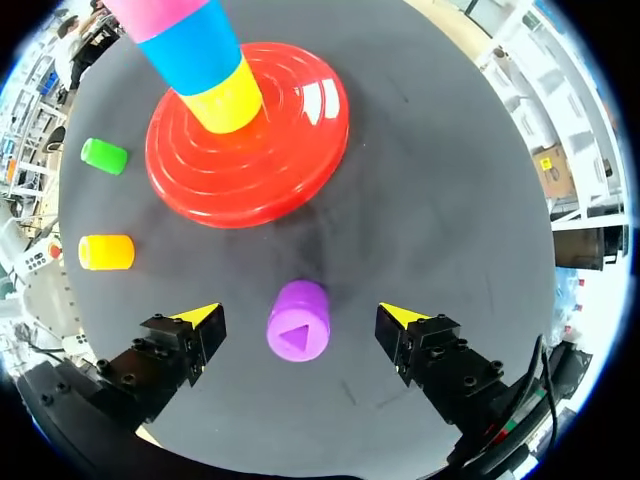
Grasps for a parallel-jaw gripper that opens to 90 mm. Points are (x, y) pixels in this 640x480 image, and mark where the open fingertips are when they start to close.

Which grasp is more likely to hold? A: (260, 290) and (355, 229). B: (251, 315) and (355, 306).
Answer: B

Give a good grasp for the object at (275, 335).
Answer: [[260, 305], [344, 320]]

